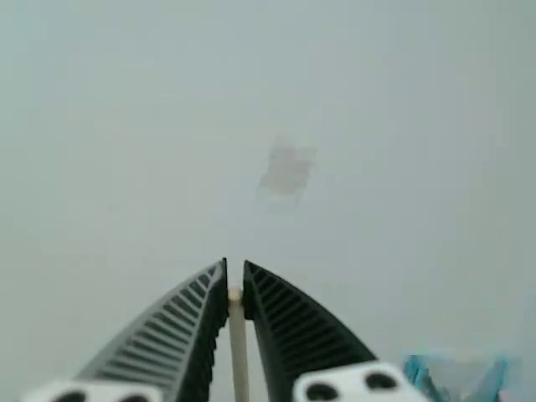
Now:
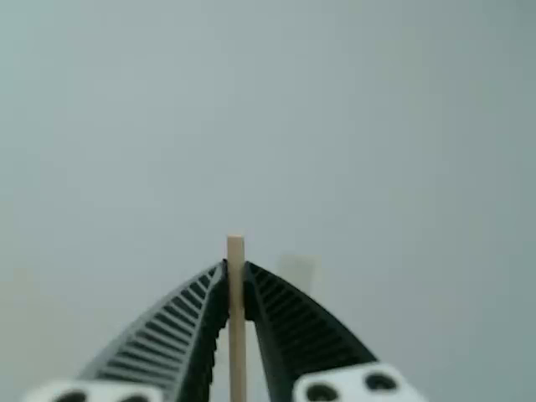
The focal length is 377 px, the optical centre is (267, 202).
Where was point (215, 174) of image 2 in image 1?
[183, 66]
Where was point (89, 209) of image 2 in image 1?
[2, 84]
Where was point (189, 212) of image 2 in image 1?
[142, 111]
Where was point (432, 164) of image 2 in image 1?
[450, 105]
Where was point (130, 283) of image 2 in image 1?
[56, 188]
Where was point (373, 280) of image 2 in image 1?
[345, 223]
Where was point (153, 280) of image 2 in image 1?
[87, 188]
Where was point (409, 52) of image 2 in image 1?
out of view
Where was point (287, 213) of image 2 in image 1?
[267, 133]
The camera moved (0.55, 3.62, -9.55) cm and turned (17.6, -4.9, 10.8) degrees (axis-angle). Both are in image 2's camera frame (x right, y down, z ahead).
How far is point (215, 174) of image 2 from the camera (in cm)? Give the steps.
Match in image 1: (183, 66)
Lens distortion: small
Corrected for the turn = (183, 66) rotated by (-17.6, 4.9, -10.8) degrees = (208, 202)
Shift in y = 202 − 174 = 28 px
Pixels from centre = 202 − 202 = 0 px
Depth = (focal length × move down − pixels from centre × move ahead) / shift = (377 × 3.62 − 0 × (-9.55)) / 28 = (1364.74 − 0) / 28 = 1364.74 / 28 = 48.7 cm
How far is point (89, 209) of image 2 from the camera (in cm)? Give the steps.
Match in image 1: (2, 84)
Lens distortion: small
Corrected for the turn = (2, 84) rotated by (-17.6, 4.9, -10.8) degrees = (48, 250)
Shift in x = 48 − 89 = -41 px
Pixels from centre = 48 − 267 = -219 px
Depth = (focal length × move right − pixels from centre × move ahead) / shift = (377 × 0.55 − (-219) × (-9.55)) / (-41) = (207.35 − 2091.45) / (-41) = -1884.1 / (-41) = 46.0 cm
